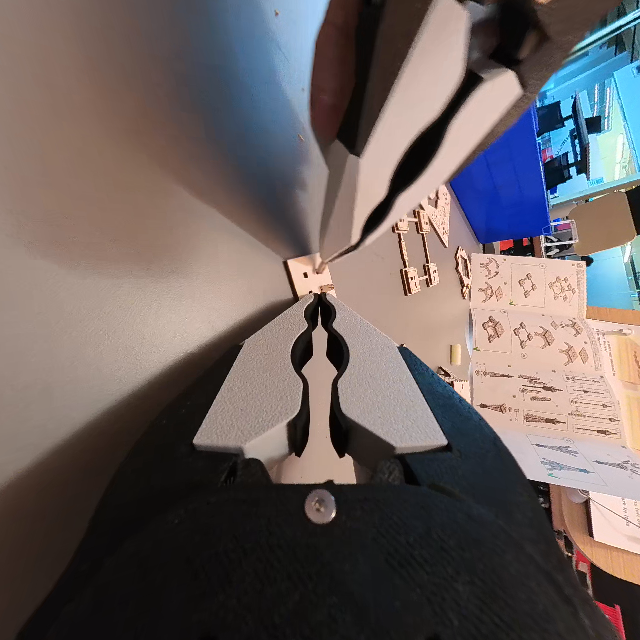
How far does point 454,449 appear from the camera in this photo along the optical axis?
6.3 cm

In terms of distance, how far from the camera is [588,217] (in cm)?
154.8

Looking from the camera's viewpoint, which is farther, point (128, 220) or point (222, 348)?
point (222, 348)

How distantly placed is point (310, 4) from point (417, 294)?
0.769ft

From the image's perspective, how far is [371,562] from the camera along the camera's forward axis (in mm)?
43

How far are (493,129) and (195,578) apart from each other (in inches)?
6.53

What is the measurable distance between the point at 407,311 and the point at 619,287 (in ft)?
20.537

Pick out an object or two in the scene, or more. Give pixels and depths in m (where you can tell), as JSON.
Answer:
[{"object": "peg", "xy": [327, 286]}, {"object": "instruction sheet", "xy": [540, 363], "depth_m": 0.373}, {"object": "plate", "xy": [304, 279], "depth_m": 0.152}]

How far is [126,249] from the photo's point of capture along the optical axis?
0.093 m

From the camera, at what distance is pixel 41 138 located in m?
0.079

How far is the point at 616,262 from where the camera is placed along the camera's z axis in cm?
438.5

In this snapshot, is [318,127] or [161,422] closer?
[161,422]

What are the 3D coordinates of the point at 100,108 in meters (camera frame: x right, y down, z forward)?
(-0.074, -0.071, 0.091)

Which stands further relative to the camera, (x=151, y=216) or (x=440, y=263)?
(x=440, y=263)

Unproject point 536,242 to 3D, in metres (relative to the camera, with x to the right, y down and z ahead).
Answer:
(1.280, -0.458, 1.586)

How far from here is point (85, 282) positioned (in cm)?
8.4

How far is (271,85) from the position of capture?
150 millimetres

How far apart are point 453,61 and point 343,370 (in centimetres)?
9.9
